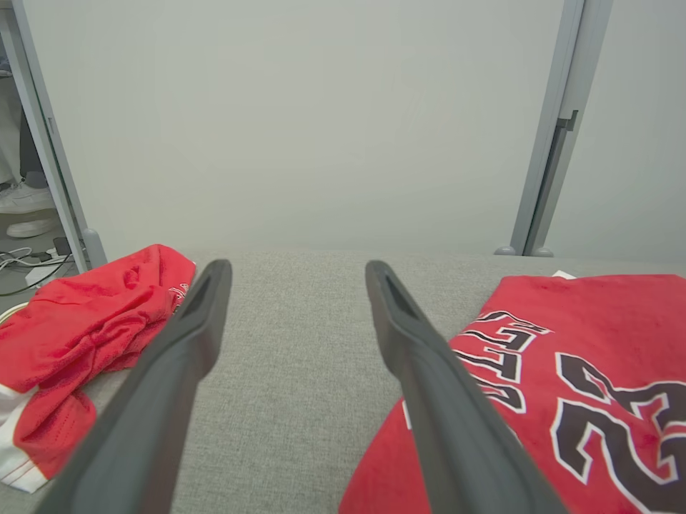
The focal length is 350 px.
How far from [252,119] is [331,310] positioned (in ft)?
1.592

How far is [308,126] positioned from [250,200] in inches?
7.94

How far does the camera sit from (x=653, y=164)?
2.119ft

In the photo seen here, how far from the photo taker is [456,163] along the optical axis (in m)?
0.674

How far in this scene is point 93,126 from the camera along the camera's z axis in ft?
2.250

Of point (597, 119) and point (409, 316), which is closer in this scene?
point (409, 316)

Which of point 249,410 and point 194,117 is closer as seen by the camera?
point 249,410

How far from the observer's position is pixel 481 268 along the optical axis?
16.35 inches

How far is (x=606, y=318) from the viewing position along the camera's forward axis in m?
0.268

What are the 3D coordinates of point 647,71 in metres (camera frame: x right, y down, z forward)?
(0.491, -0.300, 0.578)

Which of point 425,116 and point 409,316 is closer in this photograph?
point 409,316

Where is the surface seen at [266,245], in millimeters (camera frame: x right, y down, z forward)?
(-176, -26, 792)

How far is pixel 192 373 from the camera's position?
7.2cm

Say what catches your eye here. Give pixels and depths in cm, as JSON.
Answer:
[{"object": "jersey", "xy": [602, 385], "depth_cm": 21.2}]

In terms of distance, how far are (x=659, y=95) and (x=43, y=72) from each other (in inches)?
45.11

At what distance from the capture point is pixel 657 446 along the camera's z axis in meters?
0.179

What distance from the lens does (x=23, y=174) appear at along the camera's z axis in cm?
133.8

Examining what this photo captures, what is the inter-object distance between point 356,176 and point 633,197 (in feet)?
1.673
